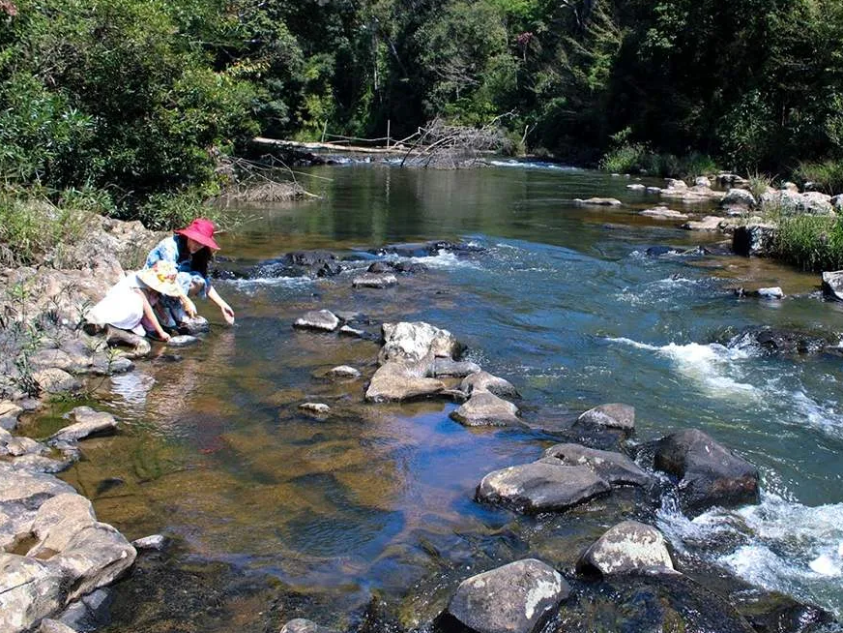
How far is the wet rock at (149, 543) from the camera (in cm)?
496.1
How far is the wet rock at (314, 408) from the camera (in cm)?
736.3
